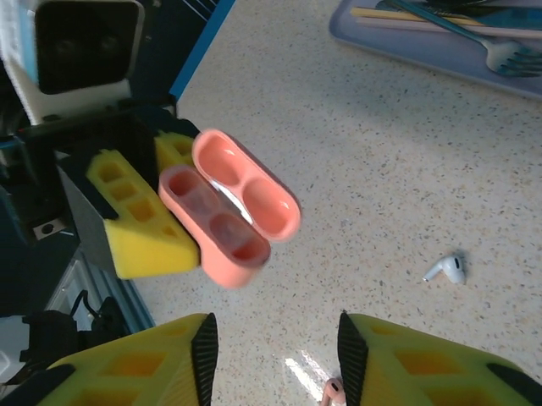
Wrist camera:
1. Now determine: point (353, 206) or the pink charging case at (230, 211), which is farther from the camera?
point (353, 206)
2. how far away is point (466, 238) from the camera in this shot
(in centimetres) Leave out the unit.
27
3. I'd like the distance from the camera to point (526, 16). (in centimetres) Leave out the unit.
28
4. How far into the scene is point (181, 331), counting from the camera in centimetres? Leave out the unit.
8
